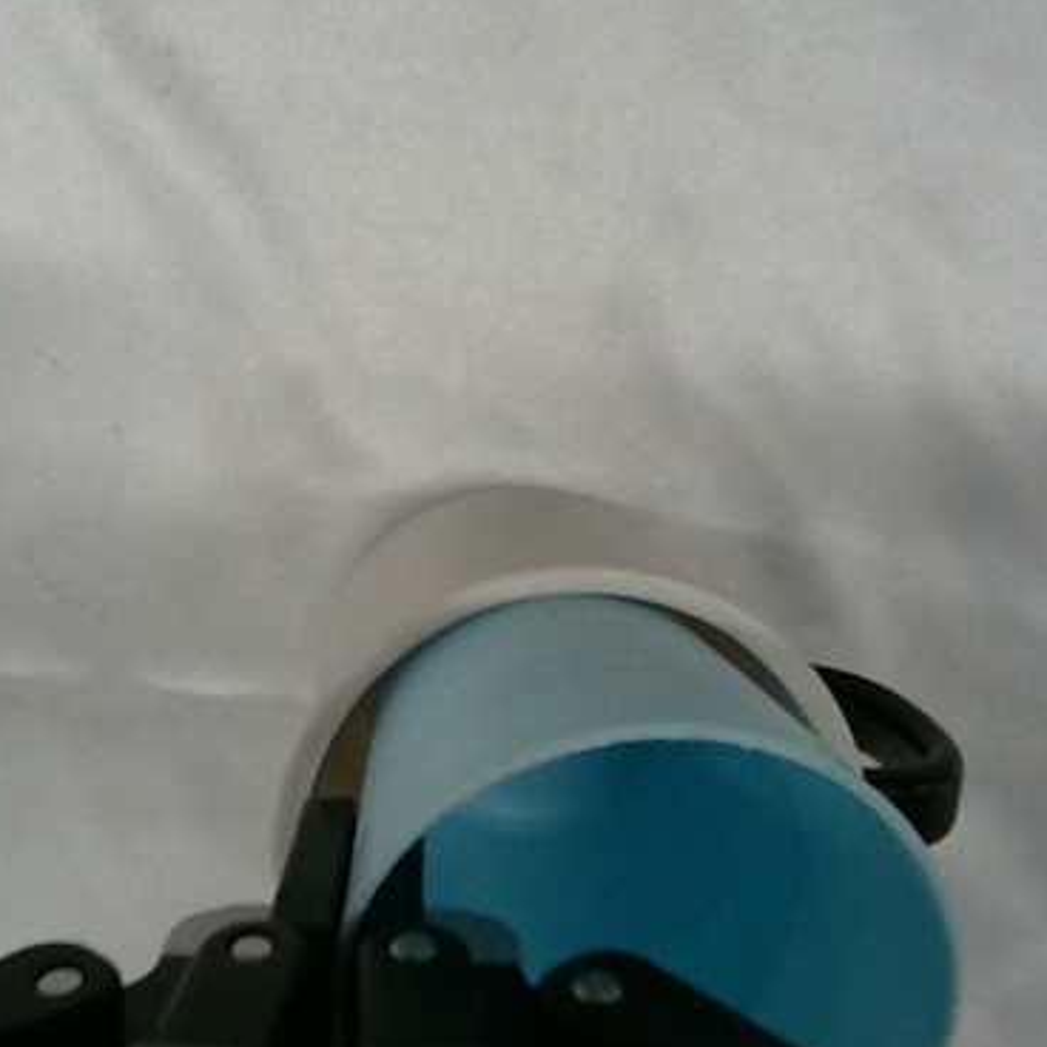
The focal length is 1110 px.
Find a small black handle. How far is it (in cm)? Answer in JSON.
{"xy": [917, 772], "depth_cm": 18.5}
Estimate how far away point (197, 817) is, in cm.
26.2
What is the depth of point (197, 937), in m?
0.12
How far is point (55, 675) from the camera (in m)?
0.25
